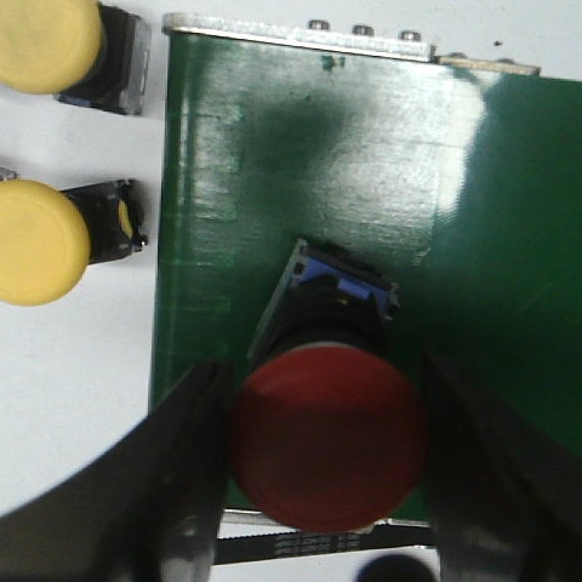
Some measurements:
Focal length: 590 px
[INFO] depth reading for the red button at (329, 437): 11.1 cm
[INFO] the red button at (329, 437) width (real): 3.8 cm
